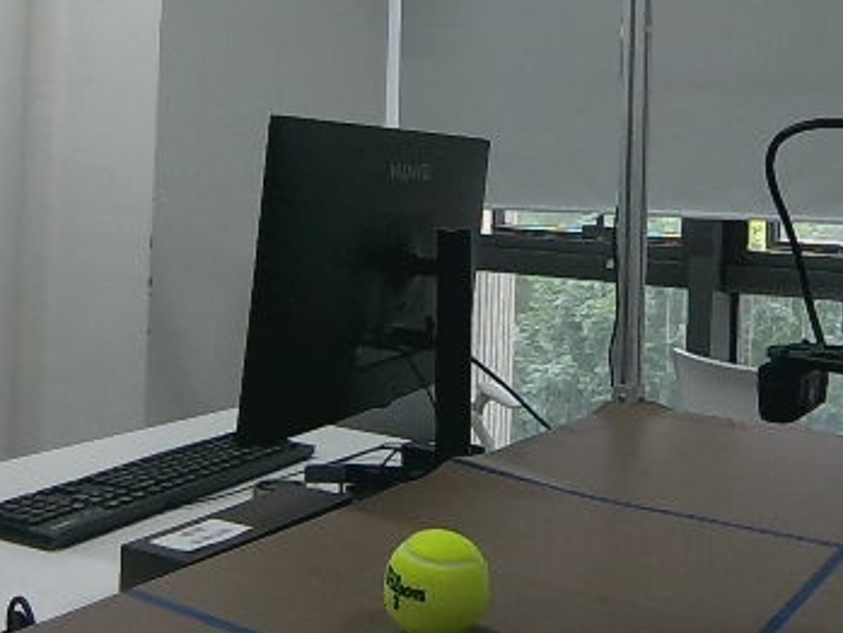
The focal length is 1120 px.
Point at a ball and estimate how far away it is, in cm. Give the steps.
Pixel: (438, 576)
Opposite edges: (385, 585), (489, 585)
Apparent size = 489 − 385 = 104 px
Real size ≈ 6.6 cm
Distance = focal length × real size / apparent size = 1120 × 6.6 / 104 = 71.1 cm
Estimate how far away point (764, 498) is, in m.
1.053
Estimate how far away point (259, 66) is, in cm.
268.0
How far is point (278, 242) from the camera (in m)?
1.075
